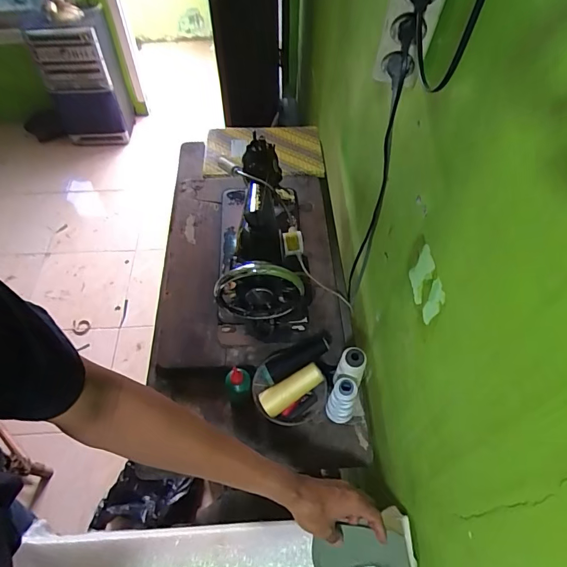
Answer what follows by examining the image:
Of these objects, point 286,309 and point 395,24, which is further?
point 286,309

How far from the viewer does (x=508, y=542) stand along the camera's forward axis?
36.6 centimetres

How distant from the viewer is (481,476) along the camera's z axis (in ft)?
1.32

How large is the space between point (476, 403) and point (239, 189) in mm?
726

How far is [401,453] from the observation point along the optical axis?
25.44 inches

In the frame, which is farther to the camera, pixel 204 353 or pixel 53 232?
pixel 53 232

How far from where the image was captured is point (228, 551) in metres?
0.60

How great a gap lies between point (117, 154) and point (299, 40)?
1.06 m

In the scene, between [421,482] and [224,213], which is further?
[224,213]

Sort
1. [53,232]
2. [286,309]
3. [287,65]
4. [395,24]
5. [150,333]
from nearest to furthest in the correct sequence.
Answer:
[395,24], [286,309], [150,333], [53,232], [287,65]

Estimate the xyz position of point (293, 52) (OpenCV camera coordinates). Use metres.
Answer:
(0.050, -1.137, 2.047)

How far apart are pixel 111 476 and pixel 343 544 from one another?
40.97 inches

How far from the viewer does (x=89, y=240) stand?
1839 mm

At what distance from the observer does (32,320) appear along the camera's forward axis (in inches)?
13.54

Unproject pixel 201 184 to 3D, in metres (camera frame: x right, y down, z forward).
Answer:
(-0.197, -0.239, 1.006)

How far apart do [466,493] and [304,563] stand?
283mm

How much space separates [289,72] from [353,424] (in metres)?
2.01

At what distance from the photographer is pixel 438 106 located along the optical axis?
19.06 inches

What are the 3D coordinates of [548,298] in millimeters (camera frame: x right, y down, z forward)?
(187, 11, 294)

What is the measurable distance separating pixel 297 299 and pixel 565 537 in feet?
1.47

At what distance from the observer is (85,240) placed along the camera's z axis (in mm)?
1832

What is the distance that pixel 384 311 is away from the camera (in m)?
0.74

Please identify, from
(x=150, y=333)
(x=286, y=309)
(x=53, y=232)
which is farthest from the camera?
(x=53, y=232)
